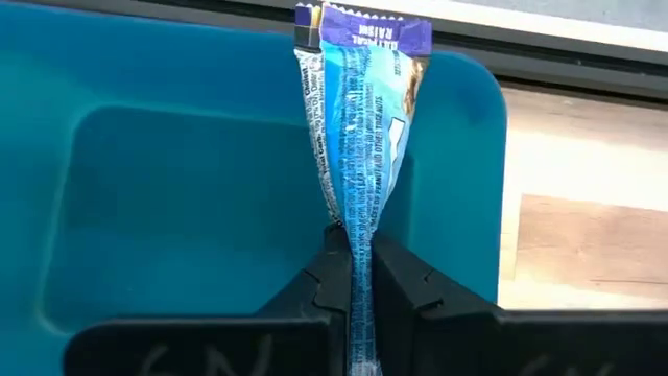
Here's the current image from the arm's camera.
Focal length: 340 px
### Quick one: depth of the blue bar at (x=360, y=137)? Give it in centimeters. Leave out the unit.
9.2

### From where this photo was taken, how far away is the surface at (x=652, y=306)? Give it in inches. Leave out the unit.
6.5

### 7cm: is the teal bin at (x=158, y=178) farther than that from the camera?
Yes.

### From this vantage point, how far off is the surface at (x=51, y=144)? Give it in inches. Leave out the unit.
6.2

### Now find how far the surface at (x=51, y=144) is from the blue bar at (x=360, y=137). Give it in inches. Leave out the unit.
6.0

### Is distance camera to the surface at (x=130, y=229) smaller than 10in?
Yes.

